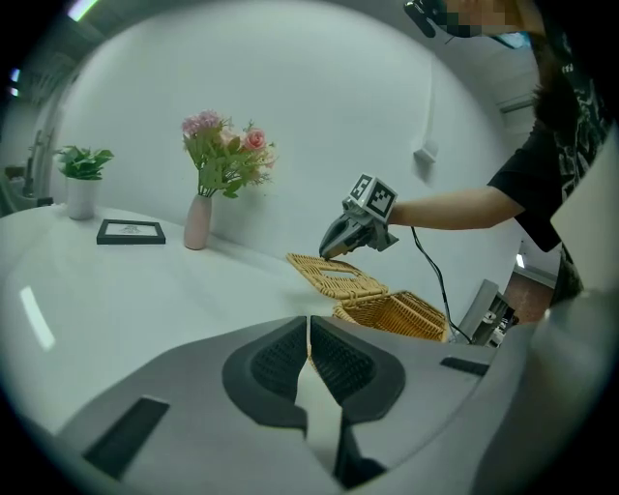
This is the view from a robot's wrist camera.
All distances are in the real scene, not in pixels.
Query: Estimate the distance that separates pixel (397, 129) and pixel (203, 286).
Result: 75.1 centimeters.
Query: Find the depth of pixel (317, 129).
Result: 39.3 centimeters.
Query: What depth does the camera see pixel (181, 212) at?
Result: 39.6 centimeters.
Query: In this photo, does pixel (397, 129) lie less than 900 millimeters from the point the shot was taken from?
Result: Yes.
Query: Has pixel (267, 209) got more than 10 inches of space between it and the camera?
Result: Yes.
